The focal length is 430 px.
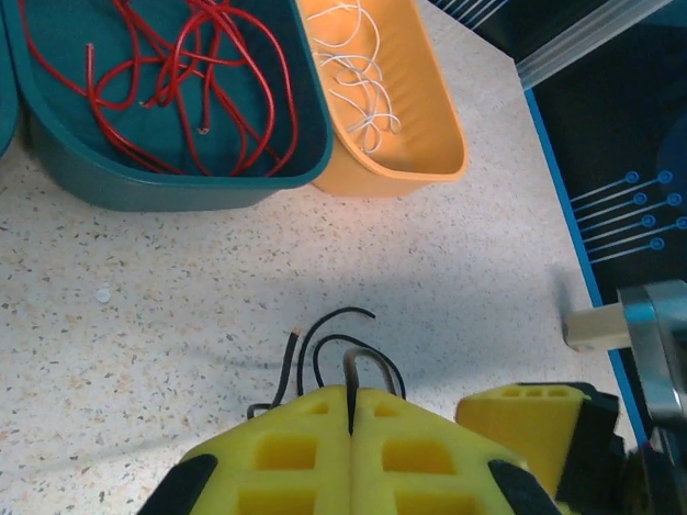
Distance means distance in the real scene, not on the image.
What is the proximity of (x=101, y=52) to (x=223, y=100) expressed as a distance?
76 mm

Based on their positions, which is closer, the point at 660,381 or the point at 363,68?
the point at 660,381

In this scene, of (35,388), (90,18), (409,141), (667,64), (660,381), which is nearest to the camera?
(660,381)

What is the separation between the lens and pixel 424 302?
382 millimetres

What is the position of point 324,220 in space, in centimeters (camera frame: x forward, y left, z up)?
(33.6, 1.5, 2.9)

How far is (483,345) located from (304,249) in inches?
8.54

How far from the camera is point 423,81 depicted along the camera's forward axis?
40.6 centimetres

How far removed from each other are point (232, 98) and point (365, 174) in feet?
0.37

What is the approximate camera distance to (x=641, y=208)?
644mm

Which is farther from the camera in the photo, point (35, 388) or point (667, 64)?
point (667, 64)

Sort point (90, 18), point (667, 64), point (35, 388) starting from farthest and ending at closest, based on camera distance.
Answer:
point (667, 64), point (90, 18), point (35, 388)

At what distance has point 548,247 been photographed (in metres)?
0.59

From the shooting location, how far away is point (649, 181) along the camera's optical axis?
0.64 metres

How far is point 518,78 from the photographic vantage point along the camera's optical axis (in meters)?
0.73

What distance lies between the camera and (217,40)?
0.31m

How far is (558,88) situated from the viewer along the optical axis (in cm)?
75.0

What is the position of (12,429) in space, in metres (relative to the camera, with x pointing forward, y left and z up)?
(0.182, 0.141, -0.074)

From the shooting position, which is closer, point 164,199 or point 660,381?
point 660,381

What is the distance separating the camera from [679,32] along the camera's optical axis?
2.033 feet

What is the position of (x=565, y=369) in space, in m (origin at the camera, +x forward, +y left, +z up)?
(0.513, -0.269, -0.136)

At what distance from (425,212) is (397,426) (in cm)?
36.9

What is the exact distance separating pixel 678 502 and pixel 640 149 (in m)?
0.67

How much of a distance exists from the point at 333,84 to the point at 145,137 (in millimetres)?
192
